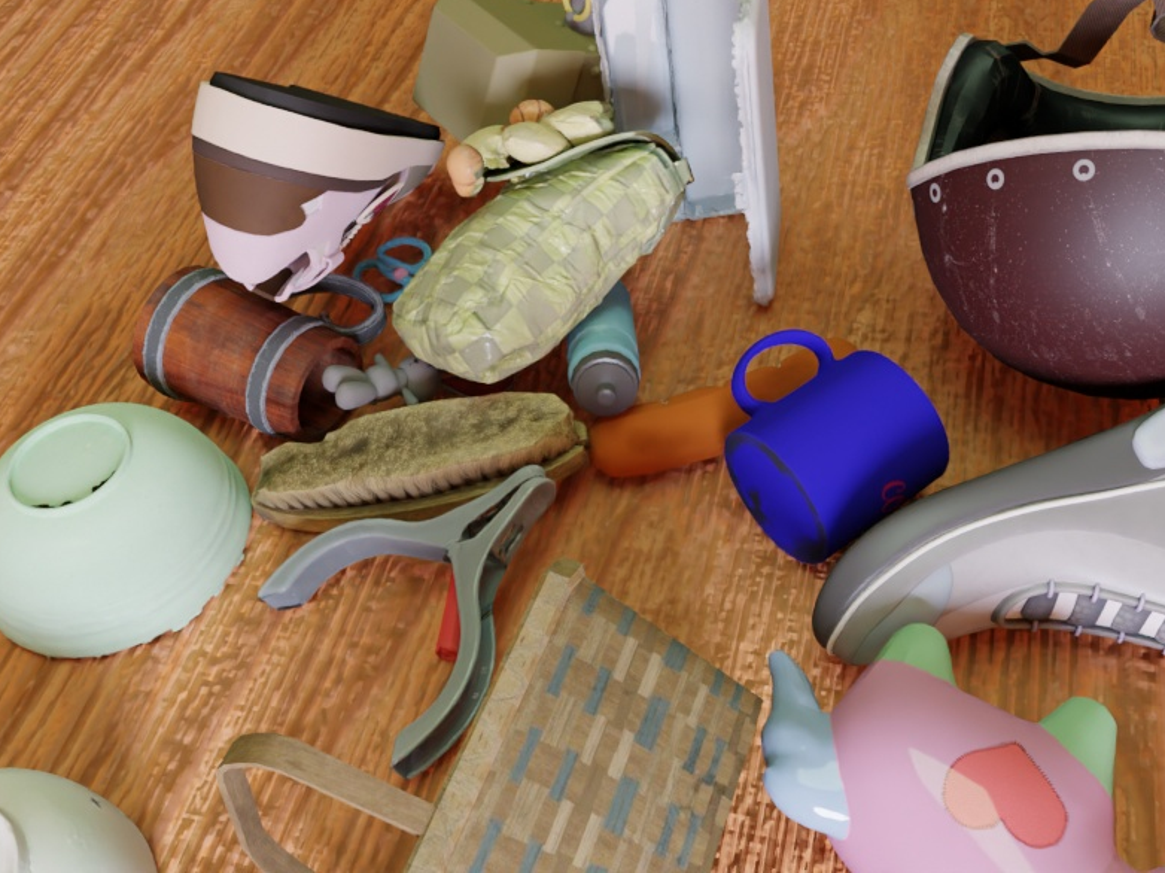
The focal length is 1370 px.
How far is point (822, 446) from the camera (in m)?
0.666
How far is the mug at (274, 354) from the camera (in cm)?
81.2
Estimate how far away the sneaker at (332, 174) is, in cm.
83.5
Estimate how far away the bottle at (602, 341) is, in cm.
77.5
